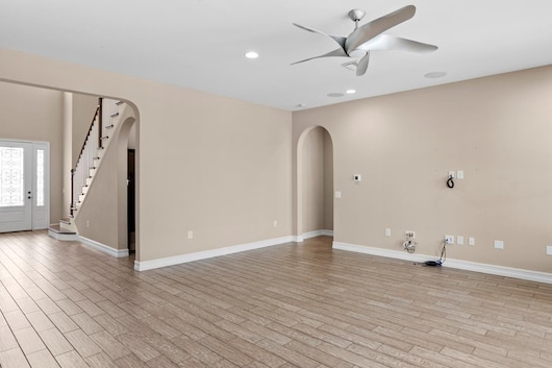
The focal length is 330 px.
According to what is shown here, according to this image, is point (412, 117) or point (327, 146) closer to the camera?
point (412, 117)

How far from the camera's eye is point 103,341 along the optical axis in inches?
113

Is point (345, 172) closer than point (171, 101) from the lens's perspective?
No

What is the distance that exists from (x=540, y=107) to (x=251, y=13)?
4063 millimetres

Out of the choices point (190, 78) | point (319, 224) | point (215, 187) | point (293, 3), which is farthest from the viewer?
point (319, 224)

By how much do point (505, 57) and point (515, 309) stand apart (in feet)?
9.76

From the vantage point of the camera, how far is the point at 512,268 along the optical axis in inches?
180

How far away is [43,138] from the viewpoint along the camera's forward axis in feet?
30.7

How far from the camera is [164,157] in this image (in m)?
5.29

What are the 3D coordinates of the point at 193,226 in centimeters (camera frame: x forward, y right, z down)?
(568, -141, 73)

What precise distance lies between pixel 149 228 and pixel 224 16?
3422 millimetres

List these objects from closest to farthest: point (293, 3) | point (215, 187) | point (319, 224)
point (293, 3) < point (215, 187) < point (319, 224)

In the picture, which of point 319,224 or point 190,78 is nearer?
point 190,78

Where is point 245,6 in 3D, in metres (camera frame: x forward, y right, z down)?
(2.83, -0.26, -1.53)

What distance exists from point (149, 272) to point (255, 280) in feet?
5.40

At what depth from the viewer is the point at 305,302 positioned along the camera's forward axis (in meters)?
3.71

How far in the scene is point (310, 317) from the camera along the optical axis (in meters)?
3.32

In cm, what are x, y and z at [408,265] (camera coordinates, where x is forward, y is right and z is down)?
(524, 213, 130)

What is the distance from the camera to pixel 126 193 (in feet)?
19.6

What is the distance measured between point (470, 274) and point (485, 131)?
82.9 inches

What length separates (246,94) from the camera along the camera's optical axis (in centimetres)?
591

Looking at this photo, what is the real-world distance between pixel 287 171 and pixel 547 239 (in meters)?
4.63

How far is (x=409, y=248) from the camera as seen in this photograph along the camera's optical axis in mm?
5565
